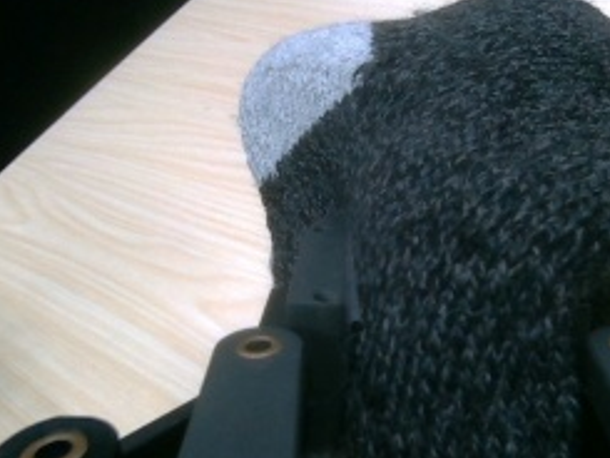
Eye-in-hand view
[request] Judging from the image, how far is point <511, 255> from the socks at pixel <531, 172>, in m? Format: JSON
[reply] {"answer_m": 0.014}
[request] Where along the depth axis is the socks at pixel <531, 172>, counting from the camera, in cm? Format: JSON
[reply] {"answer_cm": 7.7}
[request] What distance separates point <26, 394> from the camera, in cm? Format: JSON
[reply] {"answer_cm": 34.3}
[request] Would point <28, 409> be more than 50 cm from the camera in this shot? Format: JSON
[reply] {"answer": false}
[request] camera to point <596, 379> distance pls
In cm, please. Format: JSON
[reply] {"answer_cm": 6.5}
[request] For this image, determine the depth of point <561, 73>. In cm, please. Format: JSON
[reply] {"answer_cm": 8.9}
